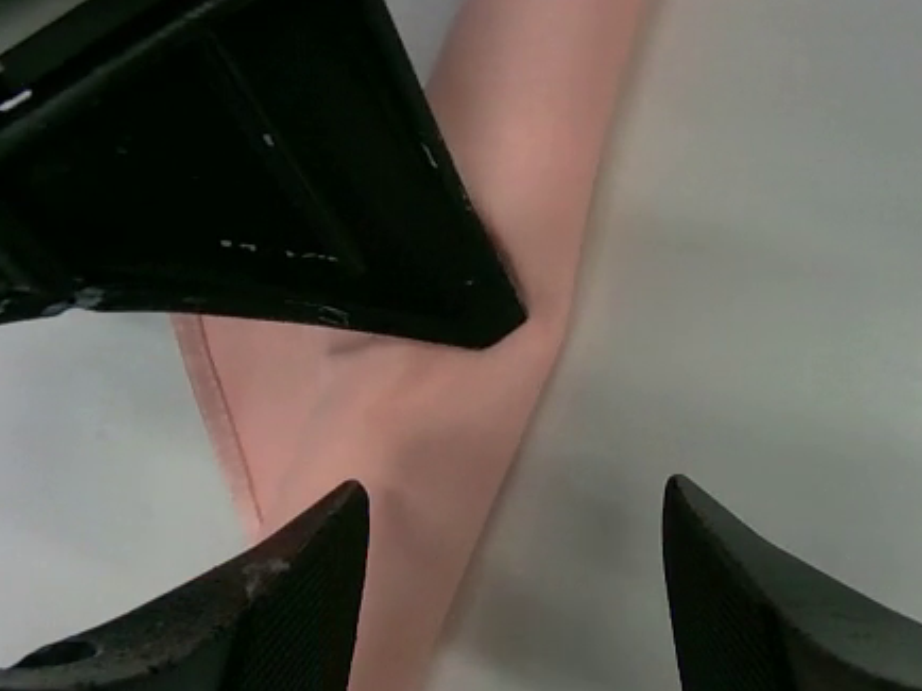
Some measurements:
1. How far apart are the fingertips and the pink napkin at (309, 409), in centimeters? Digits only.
7.5
